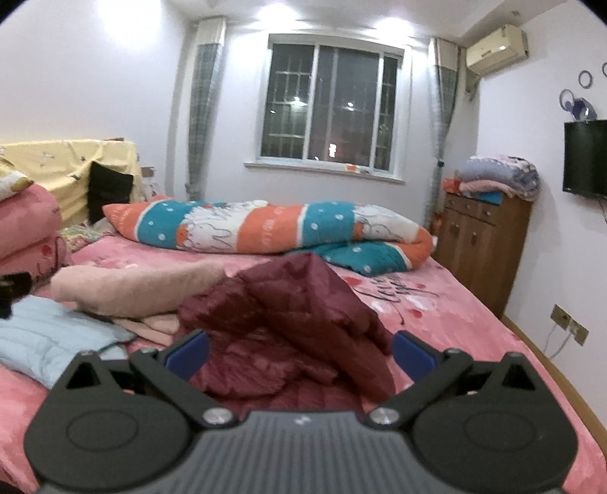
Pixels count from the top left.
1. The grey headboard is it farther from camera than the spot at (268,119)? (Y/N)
The camera can't see the grey headboard from here.
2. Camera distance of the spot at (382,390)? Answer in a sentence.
Measured from the camera, the spot at (382,390) is 0.41 m away.
